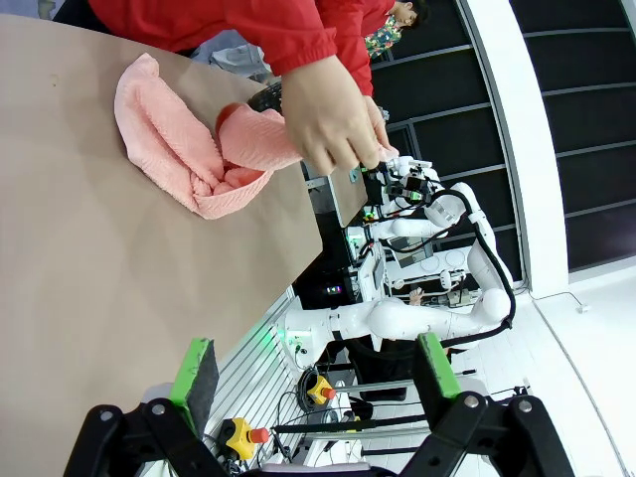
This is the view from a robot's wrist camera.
Tell which is farther away: the surface at [25, 236] or the towel at [168, 138]. Answer: The towel at [168, 138], I'd say.
At what distance from the camera does the surface at [47, 13] appear? Answer: That's 1.03 meters.
1.6 meters: is the surface at [557, 363] farther than that from the camera? Answer: yes
